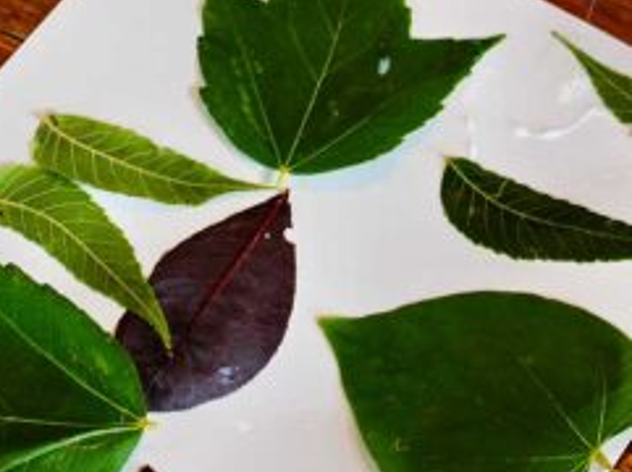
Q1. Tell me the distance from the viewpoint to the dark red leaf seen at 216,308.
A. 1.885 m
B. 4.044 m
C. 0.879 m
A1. C. 0.879 m

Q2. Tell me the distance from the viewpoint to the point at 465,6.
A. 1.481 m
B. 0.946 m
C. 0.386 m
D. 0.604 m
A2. B. 0.946 m

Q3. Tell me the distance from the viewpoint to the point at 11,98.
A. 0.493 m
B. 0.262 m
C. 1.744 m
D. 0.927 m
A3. D. 0.927 m

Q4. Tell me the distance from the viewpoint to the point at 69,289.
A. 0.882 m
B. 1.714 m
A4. A. 0.882 m

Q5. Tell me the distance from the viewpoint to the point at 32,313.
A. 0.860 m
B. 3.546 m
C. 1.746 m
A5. A. 0.860 m

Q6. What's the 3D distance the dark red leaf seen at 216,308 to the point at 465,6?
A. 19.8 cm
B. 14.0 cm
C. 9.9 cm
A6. B. 14.0 cm

